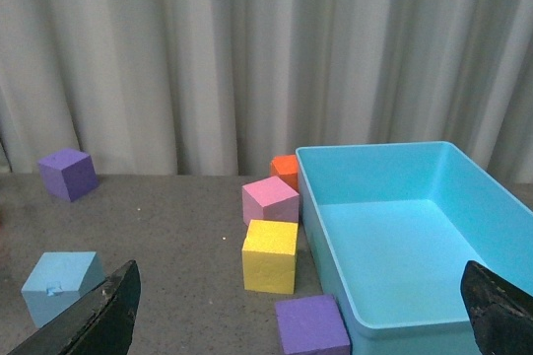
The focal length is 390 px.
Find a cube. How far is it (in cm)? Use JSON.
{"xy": [313, 335], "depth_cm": 34.4}
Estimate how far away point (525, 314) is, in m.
0.077
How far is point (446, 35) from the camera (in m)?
0.592
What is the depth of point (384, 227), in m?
0.575
